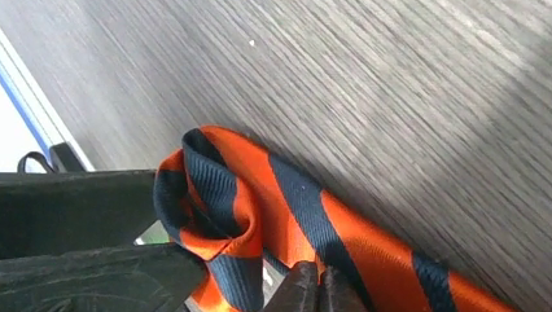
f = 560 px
**Question:** distance camera the surface at column 369, row 9
Use cm. Round it. Just the number.
**Answer:** 11

**Question:** How much distance separates the camera from the surface at column 353, row 83? Use cm. Round it. Just the number.
**Answer:** 12

**Question:** Along the viewing direction, how far away is the surface at column 419, row 39? Use cm. Round it. Just the number.
**Answer:** 10

**Question:** Estimate how far from the lens the surface at column 538, row 196 is. Use cm. Round it. Just the number.
**Answer:** 9

**Question:** Estimate the distance that separates the surface at column 520, row 228 and the surface at column 264, row 14. Use cm. Round it. Just the number.
**Answer:** 8

